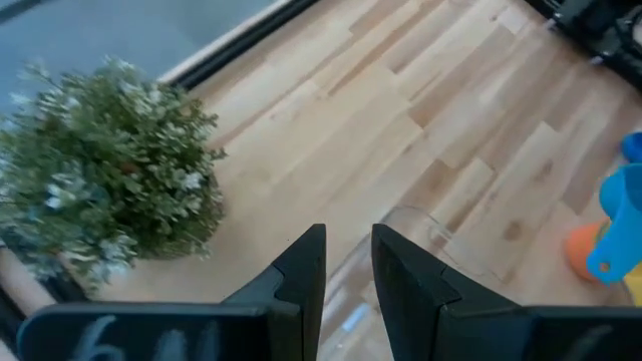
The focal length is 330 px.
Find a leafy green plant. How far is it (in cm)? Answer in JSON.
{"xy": [112, 199], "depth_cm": 21.8}
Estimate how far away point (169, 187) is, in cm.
23.3
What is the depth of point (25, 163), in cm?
20.3
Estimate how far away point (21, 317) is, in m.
0.349
